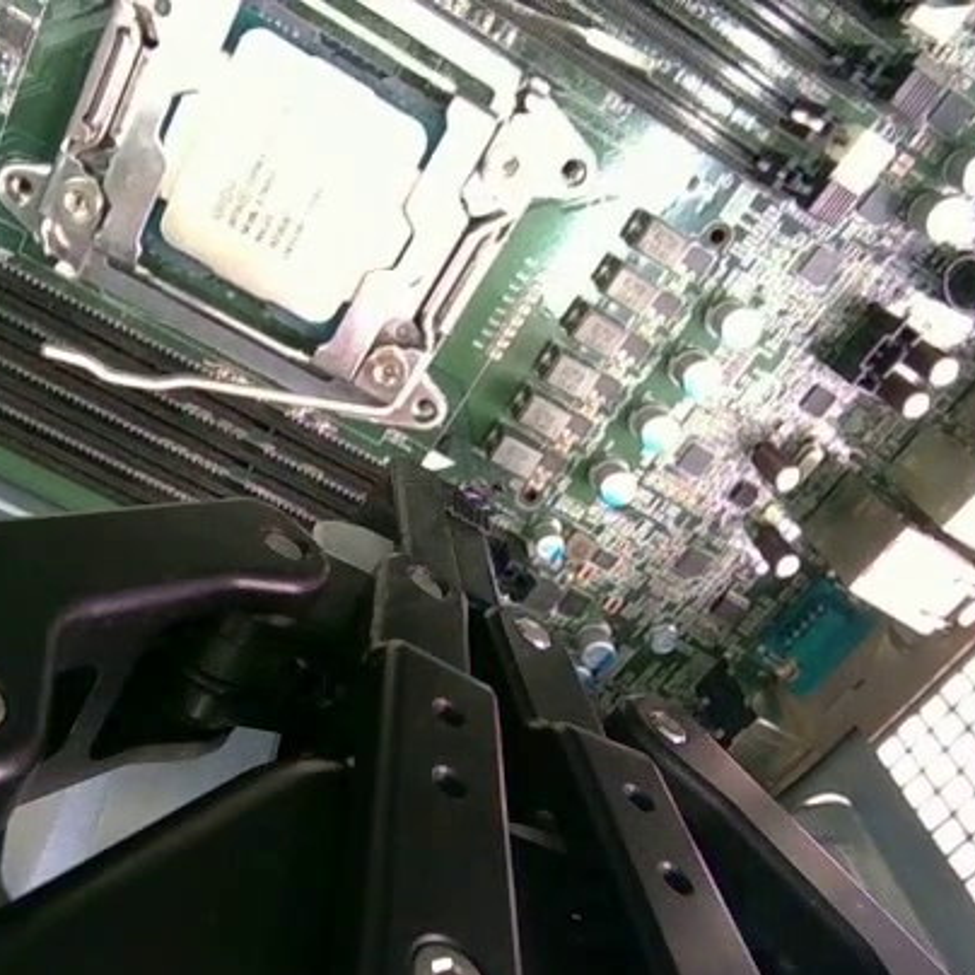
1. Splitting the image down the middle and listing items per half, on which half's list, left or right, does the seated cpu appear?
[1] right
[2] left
2
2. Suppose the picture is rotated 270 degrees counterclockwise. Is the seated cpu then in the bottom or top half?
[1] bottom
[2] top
2
